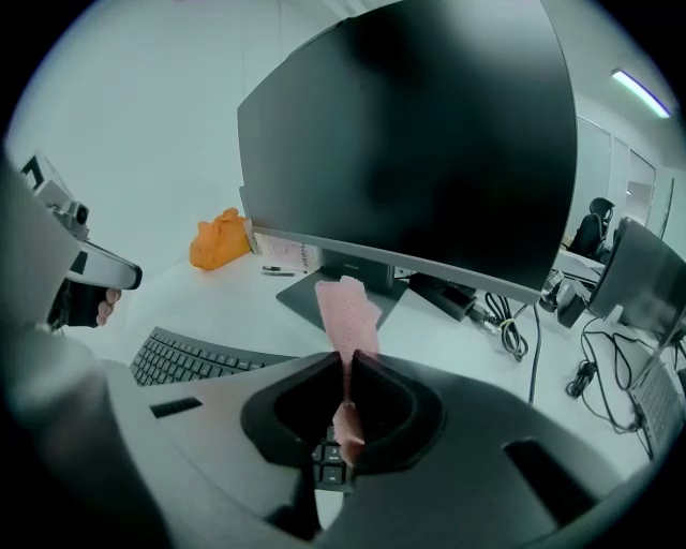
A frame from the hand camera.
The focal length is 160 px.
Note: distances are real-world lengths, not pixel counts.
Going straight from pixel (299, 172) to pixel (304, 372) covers 0.250 m.
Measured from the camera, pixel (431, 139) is 0.109 m away.
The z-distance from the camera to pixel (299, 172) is 0.213 m.
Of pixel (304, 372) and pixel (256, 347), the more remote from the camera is pixel (256, 347).
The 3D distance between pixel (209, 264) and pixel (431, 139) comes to 0.638 m.
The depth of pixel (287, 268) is 0.434 m.
